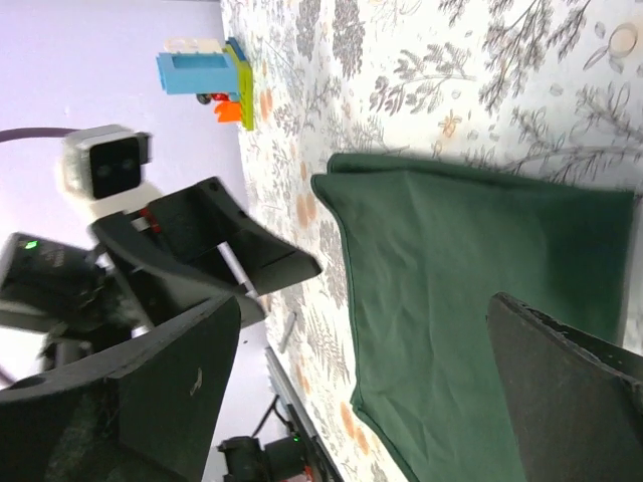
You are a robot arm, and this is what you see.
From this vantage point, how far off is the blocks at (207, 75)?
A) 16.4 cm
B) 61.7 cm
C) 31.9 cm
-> B) 61.7 cm
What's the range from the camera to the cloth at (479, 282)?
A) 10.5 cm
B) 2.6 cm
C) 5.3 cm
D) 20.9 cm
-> D) 20.9 cm
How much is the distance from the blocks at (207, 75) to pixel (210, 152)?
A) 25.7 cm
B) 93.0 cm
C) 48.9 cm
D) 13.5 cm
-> A) 25.7 cm
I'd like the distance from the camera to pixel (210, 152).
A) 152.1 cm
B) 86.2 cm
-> B) 86.2 cm
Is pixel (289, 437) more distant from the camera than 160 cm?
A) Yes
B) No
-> B) No
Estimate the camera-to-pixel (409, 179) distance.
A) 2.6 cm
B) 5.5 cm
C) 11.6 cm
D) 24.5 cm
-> D) 24.5 cm
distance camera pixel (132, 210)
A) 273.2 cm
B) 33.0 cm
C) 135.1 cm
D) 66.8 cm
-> B) 33.0 cm
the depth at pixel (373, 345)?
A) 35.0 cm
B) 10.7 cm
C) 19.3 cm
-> A) 35.0 cm
